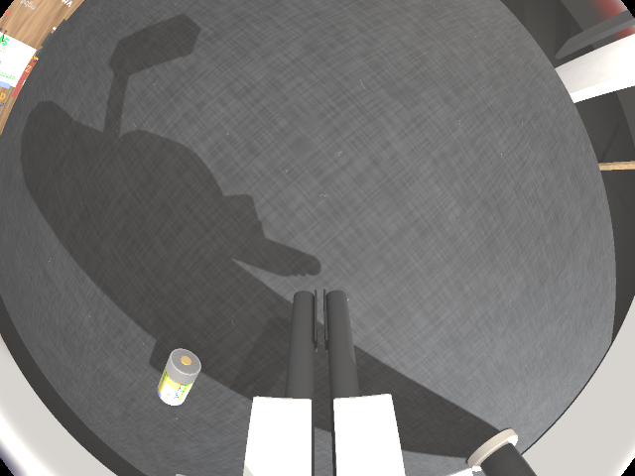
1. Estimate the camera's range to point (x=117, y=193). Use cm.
14.0 cm.
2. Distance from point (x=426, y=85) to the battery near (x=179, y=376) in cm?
27.8 cm.
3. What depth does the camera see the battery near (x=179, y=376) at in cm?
13.4 cm.
